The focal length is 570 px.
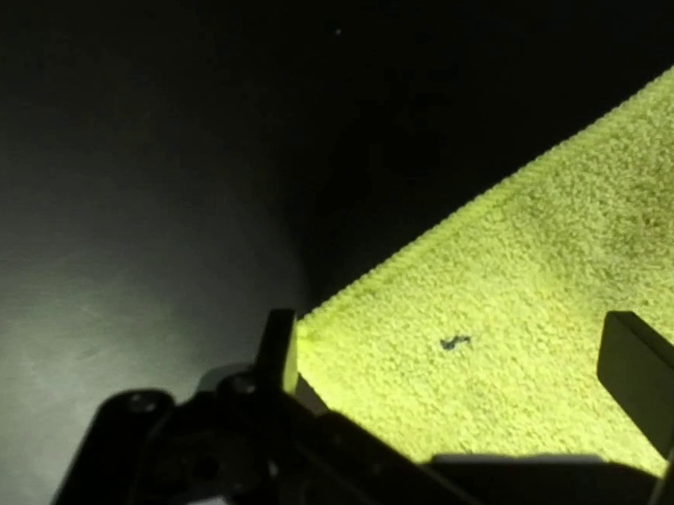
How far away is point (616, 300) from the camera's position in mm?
177

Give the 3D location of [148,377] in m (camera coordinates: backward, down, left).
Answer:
(-0.181, 0.040, 0.060)

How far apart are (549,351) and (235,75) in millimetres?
128

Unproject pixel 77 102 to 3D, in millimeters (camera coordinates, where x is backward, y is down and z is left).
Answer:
(-158, -42, 71)

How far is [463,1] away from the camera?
0.507 feet

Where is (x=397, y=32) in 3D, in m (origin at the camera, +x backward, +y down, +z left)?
(-0.156, -0.061, -0.017)

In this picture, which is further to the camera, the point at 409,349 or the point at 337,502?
the point at 409,349

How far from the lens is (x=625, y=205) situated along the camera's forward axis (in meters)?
0.170

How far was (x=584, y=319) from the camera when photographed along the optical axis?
0.586 ft

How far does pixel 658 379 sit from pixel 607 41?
0.306ft

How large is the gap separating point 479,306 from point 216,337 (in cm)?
8.3

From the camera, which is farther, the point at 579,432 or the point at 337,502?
the point at 579,432

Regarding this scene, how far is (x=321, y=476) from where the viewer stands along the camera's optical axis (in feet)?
0.282

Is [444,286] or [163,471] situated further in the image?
[444,286]

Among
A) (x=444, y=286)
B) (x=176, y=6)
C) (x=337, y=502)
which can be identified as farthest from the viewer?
(x=444, y=286)

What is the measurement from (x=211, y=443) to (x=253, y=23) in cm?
10.8

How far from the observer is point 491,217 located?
0.171 metres

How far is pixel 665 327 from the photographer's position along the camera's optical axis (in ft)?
0.592

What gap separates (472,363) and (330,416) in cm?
9.5

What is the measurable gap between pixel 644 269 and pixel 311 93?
0.379 ft

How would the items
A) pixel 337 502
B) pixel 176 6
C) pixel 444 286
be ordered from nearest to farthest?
1. pixel 337 502
2. pixel 176 6
3. pixel 444 286

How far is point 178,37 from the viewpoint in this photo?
154mm

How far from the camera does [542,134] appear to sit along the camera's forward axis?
0.165 meters
